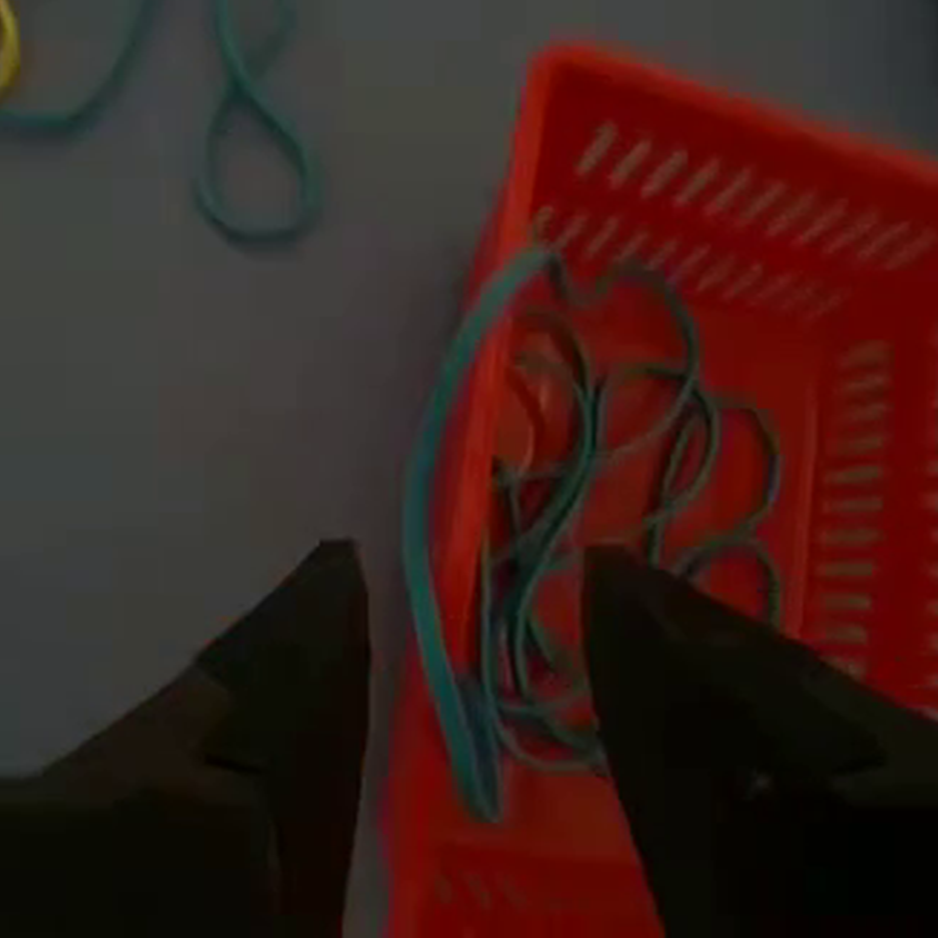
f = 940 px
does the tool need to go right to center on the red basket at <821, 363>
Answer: Yes
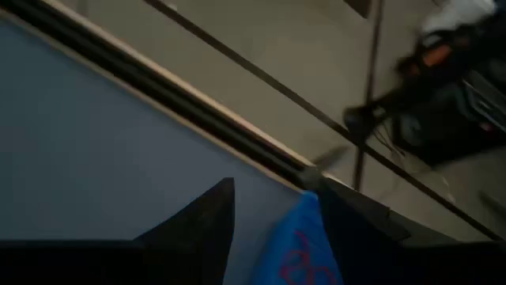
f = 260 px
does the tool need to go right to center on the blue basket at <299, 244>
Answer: Yes
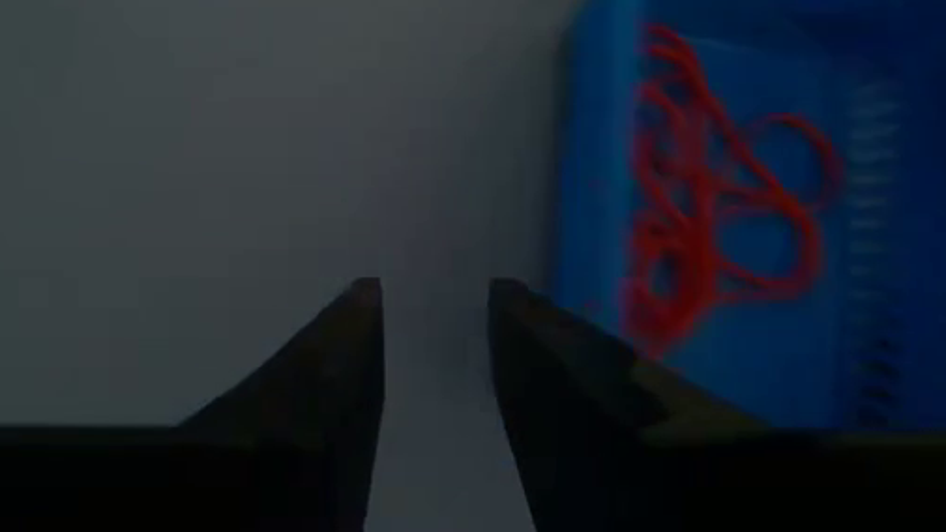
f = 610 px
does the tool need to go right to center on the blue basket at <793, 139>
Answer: Yes
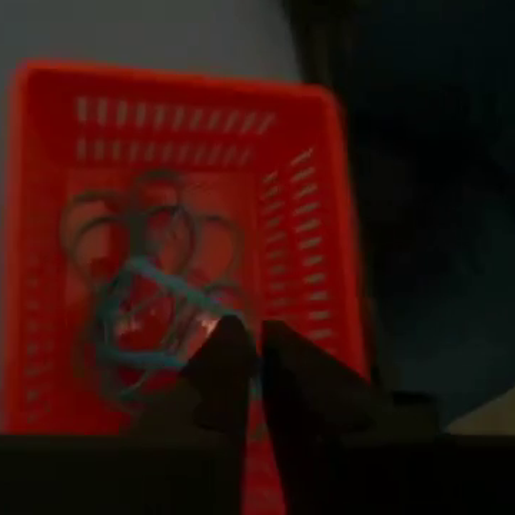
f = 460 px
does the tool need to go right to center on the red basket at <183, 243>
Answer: No
